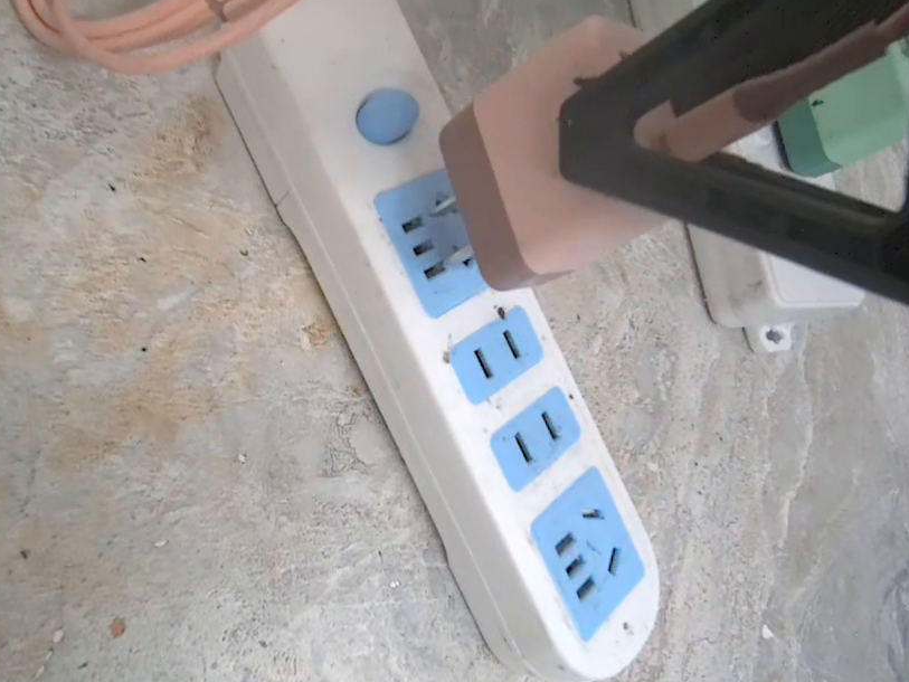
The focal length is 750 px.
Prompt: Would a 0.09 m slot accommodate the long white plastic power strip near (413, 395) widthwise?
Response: yes

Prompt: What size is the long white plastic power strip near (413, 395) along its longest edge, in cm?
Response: approx. 18.6 cm

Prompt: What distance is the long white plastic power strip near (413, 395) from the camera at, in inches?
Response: approx. 7.8 in

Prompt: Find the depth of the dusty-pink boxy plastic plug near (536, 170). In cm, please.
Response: approx. 17.6 cm

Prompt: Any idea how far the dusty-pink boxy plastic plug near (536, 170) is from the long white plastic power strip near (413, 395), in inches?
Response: approx. 2.4 in

